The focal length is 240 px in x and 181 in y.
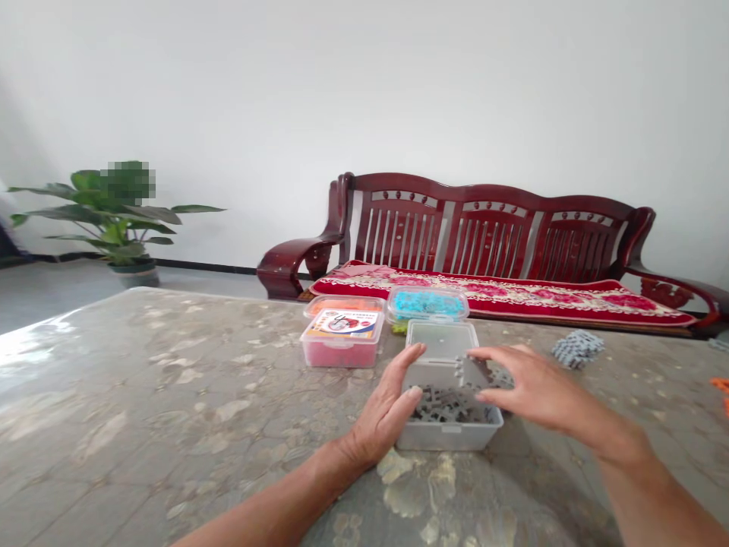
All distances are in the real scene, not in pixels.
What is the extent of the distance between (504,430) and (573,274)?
1.331 m

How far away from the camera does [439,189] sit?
1.192 meters

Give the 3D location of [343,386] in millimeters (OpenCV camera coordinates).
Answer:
(-29, 236, 403)

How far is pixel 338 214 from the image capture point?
1.330 m

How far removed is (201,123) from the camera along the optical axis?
1877mm

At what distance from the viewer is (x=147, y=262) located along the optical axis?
1813 mm

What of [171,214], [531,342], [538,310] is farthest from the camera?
[171,214]

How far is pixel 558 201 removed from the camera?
1055 millimetres

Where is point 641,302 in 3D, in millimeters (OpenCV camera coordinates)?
(1355, 198, 874)

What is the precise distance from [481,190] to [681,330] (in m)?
1.192

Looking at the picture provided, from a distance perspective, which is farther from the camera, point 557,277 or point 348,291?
point 557,277

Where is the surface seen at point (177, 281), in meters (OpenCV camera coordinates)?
(-1.224, 0.072, 2.054)

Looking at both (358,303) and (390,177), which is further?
(390,177)

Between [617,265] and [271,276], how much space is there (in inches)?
68.81

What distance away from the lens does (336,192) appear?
4.211 feet

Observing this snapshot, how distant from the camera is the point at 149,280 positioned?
1842 mm

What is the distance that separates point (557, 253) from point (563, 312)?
59.4 cm

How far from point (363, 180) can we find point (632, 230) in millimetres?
1505

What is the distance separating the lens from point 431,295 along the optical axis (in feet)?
1.637

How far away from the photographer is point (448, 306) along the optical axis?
468 mm

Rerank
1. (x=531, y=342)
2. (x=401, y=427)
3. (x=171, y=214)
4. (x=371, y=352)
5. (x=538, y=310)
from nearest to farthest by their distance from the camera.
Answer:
(x=401, y=427) < (x=371, y=352) < (x=531, y=342) < (x=538, y=310) < (x=171, y=214)

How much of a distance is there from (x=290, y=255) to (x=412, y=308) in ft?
1.957

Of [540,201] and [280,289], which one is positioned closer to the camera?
[280,289]
